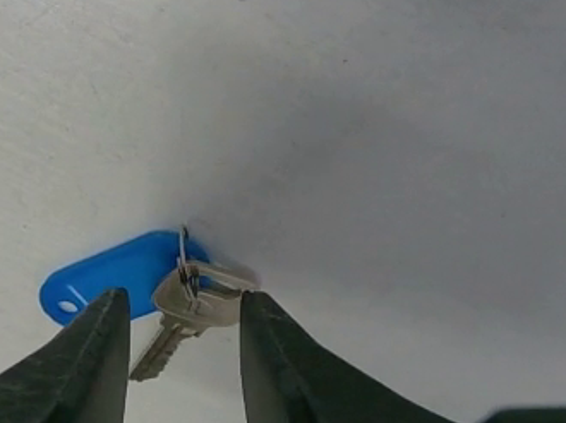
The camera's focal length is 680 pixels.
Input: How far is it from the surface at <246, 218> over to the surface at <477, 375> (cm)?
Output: about 8.0 cm
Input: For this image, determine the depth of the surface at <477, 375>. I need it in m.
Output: about 0.187 m
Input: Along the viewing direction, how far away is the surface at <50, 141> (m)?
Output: about 0.145 m
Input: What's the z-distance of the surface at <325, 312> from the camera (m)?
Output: about 0.175 m
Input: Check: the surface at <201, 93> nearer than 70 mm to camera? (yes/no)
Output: no
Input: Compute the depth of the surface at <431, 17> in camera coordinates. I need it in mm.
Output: about 129 mm
